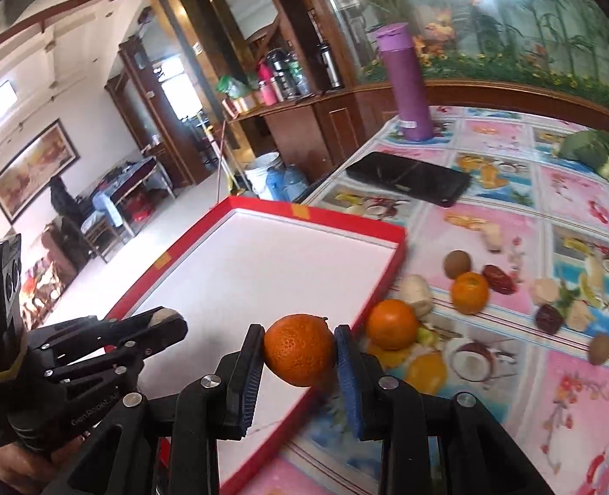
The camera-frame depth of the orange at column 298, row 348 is 9.9 cm.
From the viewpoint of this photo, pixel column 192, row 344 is 22.2 cm away.
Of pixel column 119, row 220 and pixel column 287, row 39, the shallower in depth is pixel column 287, row 39.
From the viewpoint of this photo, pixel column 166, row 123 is 295.3 cm away.
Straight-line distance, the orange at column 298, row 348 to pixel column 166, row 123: 382.3 cm.
